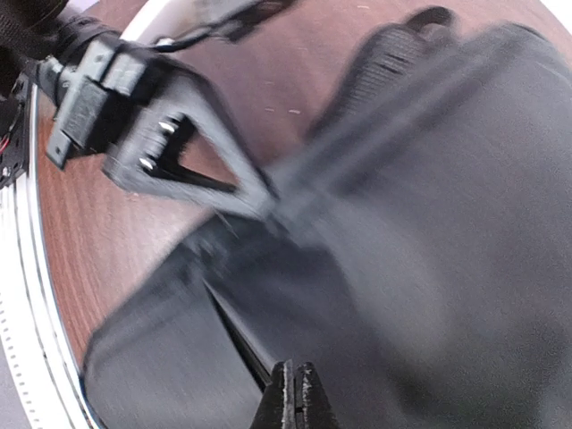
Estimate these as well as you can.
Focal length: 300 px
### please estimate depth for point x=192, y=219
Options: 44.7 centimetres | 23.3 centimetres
23.3 centimetres

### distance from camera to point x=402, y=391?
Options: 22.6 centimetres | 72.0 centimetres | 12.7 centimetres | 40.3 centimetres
12.7 centimetres

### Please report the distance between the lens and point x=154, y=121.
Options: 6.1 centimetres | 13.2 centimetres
13.2 centimetres

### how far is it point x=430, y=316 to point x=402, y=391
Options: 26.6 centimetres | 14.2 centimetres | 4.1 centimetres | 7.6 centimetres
4.1 centimetres

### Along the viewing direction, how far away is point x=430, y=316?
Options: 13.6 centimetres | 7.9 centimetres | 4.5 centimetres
13.6 centimetres

